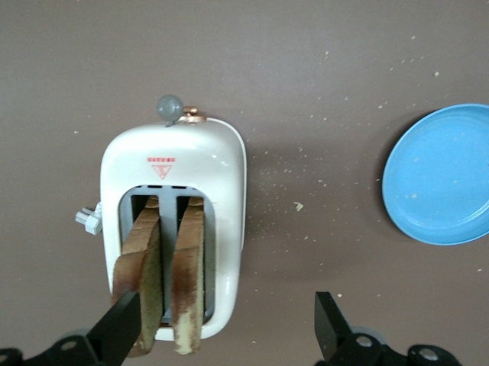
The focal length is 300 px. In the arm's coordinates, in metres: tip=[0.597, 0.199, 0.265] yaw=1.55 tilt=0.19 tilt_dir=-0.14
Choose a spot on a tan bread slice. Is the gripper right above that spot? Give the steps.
Tan bread slice: pixel (187, 264)
Where the gripper would land: (238, 218)
Error right in the picture ≈ -0.033 m
Error up in the picture ≈ -0.007 m
Picture right, in the arm's axes = (cos(yaw), sin(yaw)) = (cos(1.55), sin(1.55)) = (0.021, 1.000)
Picture up, in the arm's axes = (-sin(yaw), cos(yaw)) = (-1.000, 0.021)
Move = error right × picture right + error up × picture up = -0.033 × (0.021, 1.000) + (-0.007) × (-1.000, 0.021) = (0.006, -0.033) m
Target = tip + move = (0.597, 0.199) + (0.006, -0.033) = (0.603, 0.166) m
Distance to move = √(0.006² + (-0.033)²) = 0.034 m
Lined up (within 0.02 m)? 0.034 ≥ 0.02, so no
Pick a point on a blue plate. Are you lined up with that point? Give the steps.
Blue plate: pixel (435, 182)
Where the gripper would land: (238, 218)
Error right in the picture ≈ 0.273 m
Error up in the picture ≈ -0.010 m, after correcting for the viewing angle (in raw pixels, the point is above the landing spot)
Picture right, in the arm's axes = (cos(yaw), sin(yaw)) = (cos(1.55), sin(1.55)) = (0.021, 1.000)
Picture up, in the arm's axes = (-sin(yaw), cos(yaw)) = (-1.000, 0.021)
Move = error right × picture right + error up × picture up = 0.273 × (0.021, 1.000) + (-0.010) × (-1.000, 0.021) = (0.016, 0.273) m
Target = tip + move = (0.597, 0.199) + (0.016, 0.273) = (0.613, 0.472) m
Distance to move = √(0.016² + 0.273²) = 0.273 m
Lined up (within 0.02 m)? 0.273 ≥ 0.02, so no
